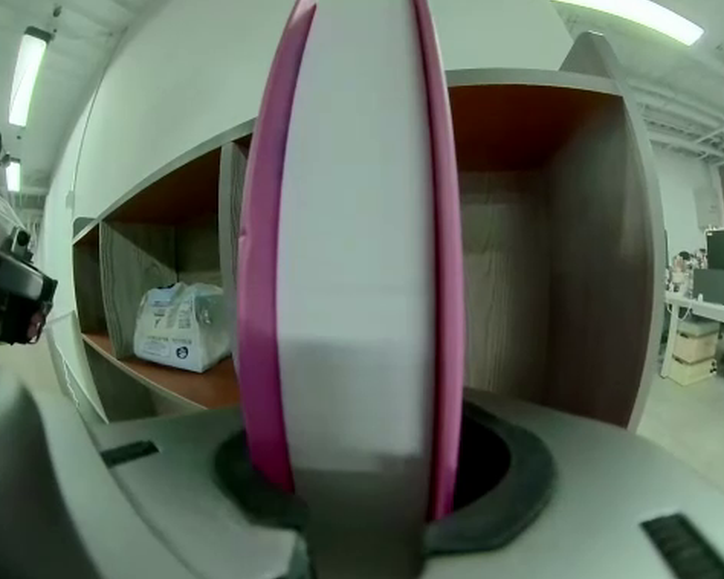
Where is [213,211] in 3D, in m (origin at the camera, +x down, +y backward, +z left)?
(-0.113, -0.309, 0.227)

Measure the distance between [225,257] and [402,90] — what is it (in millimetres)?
138

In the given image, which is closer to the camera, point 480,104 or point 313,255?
point 313,255

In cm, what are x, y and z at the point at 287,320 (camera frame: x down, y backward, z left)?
(0.8, -5.9, 1.9)

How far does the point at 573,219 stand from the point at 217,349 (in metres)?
0.393

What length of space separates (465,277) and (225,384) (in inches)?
10.43

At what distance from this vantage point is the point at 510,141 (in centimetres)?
12.7

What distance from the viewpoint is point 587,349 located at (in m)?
0.128

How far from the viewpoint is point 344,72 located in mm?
56

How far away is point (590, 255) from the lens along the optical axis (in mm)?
120

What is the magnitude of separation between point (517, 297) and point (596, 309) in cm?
8.3

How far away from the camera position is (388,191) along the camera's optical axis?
55 mm

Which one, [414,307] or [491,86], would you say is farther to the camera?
[491,86]

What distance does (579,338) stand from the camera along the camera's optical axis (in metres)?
0.139

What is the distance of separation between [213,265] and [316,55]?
0.343 meters

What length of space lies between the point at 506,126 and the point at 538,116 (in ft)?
0.070

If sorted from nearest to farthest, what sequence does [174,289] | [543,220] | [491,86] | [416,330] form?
[416,330], [491,86], [543,220], [174,289]

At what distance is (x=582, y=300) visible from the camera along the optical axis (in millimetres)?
134

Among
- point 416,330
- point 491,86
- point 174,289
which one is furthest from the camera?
point 174,289

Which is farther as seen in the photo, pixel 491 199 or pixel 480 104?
pixel 491 199

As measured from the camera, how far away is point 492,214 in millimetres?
194

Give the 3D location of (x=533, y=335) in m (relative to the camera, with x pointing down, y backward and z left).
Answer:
(0.050, -0.198, -0.172)

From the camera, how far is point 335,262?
0.186 ft
